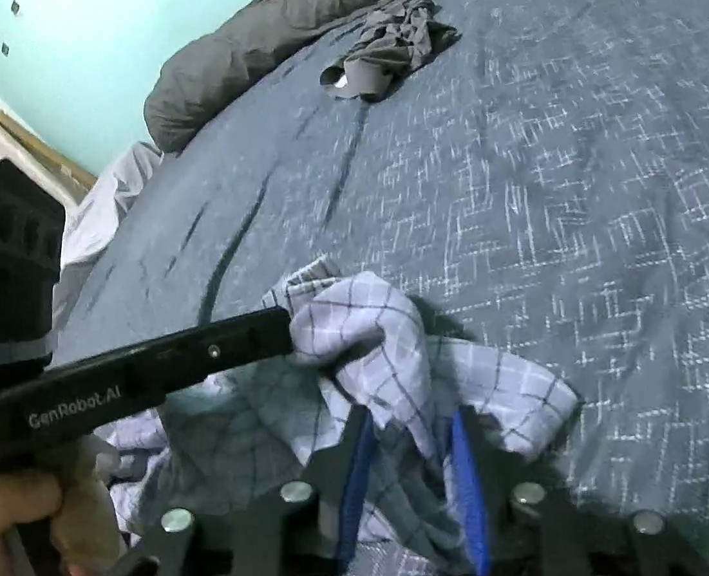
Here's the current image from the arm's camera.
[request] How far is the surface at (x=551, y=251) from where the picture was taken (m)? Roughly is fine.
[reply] 0.14 m
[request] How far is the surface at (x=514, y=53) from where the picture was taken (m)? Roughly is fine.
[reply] 0.24 m
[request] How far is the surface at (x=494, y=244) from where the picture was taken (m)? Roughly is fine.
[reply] 0.16 m
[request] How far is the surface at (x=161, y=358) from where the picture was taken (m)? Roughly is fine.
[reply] 0.12 m
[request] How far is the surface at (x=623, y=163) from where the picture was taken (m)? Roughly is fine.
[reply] 0.13 m
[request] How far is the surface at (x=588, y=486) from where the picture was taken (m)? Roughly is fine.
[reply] 0.09 m
